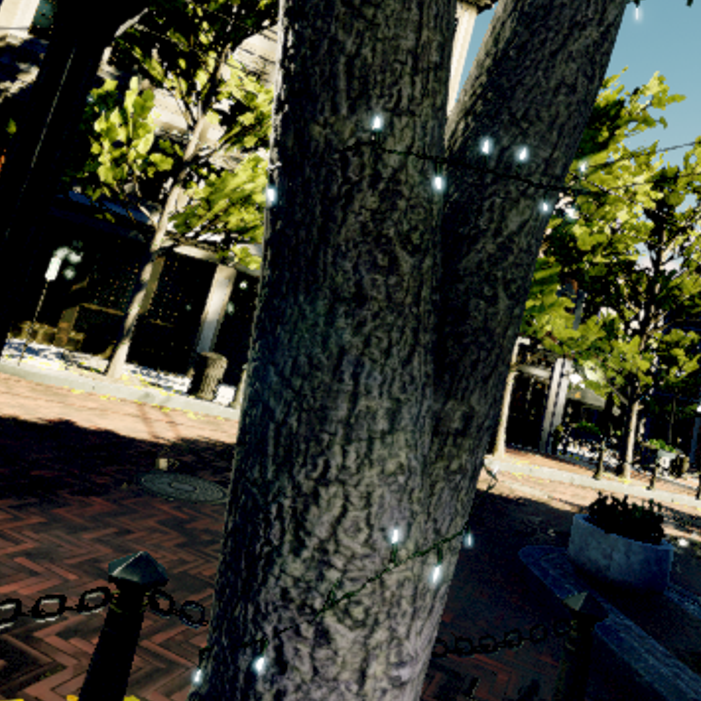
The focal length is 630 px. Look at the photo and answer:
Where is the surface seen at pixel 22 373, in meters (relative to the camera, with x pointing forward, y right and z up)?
(11.38, -5.59, -0.28)

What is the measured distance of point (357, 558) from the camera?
1.20 metres

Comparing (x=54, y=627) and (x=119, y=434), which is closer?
(x=54, y=627)

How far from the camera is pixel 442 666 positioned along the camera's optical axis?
451 cm

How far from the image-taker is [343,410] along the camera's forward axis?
3.85ft

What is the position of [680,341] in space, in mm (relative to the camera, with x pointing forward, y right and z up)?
(39606, 21203, 743)

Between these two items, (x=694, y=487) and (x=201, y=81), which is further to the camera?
(x=694, y=487)

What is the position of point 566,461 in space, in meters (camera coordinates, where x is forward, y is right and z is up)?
(20.35, 6.87, -3.35)

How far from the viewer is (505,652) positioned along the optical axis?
497 centimetres

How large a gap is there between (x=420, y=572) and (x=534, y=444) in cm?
2178

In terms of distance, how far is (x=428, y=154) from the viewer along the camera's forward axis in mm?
1153

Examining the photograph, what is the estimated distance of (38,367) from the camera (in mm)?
11758

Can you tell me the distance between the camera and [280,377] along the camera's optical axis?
1.20 meters

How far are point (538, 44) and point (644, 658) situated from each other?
5.02 m

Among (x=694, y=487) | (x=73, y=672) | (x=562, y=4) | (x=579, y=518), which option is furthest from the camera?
(x=694, y=487)

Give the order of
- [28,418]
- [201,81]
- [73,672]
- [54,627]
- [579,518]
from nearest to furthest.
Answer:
[73,672] < [54,627] < [579,518] < [28,418] < [201,81]

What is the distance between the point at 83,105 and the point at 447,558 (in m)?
1.56

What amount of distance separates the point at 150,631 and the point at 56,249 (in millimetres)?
13733

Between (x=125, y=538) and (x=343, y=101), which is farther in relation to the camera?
(x=125, y=538)

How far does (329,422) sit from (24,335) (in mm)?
16432

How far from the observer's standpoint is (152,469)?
7.57 metres

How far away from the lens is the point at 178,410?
1212cm

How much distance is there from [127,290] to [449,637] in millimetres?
13574
